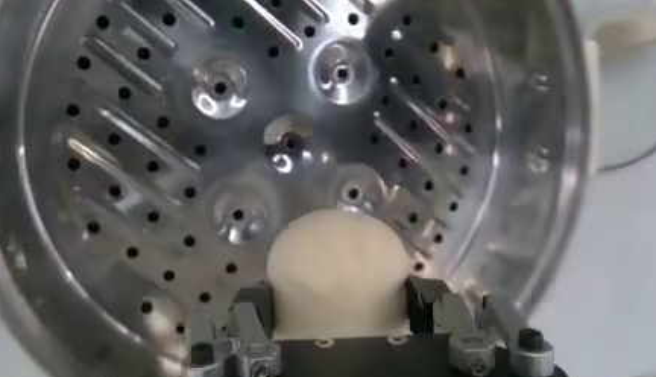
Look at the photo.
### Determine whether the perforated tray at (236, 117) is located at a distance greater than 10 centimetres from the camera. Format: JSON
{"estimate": true}

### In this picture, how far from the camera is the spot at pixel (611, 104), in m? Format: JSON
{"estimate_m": 0.526}

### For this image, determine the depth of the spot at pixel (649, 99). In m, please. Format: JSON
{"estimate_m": 0.539}

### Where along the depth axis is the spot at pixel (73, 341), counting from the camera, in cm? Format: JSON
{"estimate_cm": 22.7}

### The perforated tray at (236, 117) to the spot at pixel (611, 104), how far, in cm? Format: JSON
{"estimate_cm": 42.9}

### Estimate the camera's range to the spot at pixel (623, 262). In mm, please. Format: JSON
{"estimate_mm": 583}

